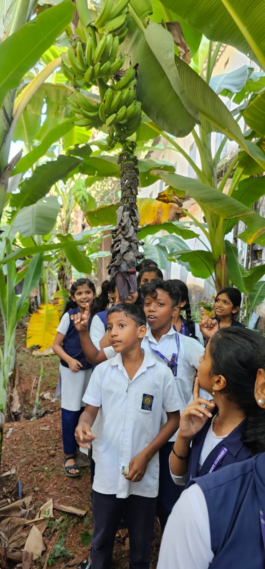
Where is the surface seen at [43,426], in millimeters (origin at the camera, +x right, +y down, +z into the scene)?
(-835, 1335, 3623)

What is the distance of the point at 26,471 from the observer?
2.86m

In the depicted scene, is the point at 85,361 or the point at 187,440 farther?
the point at 85,361

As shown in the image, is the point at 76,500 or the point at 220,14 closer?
the point at 220,14

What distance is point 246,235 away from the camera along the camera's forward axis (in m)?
2.39

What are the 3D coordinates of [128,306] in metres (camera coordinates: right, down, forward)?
(-0.02, 0.10, 1.76)

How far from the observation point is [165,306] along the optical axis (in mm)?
2070

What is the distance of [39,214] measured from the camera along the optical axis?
3398mm

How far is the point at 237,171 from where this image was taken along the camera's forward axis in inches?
129

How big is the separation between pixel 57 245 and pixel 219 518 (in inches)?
68.7

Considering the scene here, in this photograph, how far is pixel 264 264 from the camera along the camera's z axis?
3221mm

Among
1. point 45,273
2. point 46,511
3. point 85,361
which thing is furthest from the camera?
point 45,273

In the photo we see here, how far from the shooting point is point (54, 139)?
2.94 metres

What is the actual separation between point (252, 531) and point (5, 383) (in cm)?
211

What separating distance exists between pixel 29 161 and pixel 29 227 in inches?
24.4

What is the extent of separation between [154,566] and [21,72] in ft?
8.34

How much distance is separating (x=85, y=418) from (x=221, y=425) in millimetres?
670

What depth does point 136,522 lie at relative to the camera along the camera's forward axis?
1622 millimetres

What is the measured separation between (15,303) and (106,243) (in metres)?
9.39

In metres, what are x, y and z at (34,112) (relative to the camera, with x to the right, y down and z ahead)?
(-0.92, -1.61, 3.60)

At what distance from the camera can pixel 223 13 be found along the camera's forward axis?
2115 millimetres

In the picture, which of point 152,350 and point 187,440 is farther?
point 152,350

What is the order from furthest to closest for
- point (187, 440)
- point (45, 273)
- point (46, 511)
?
point (45, 273) → point (46, 511) → point (187, 440)
